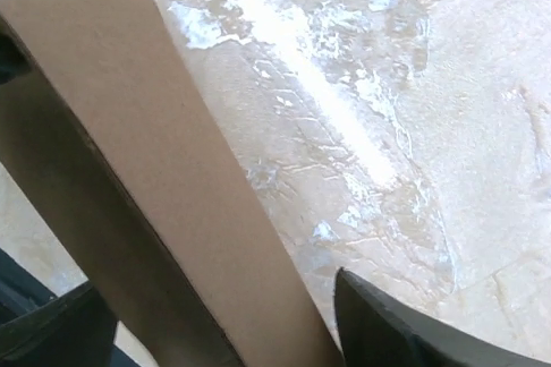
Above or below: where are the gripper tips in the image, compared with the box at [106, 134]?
In the image, the gripper tips are below the box at [106, 134].
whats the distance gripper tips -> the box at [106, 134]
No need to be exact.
It measures 8 cm.
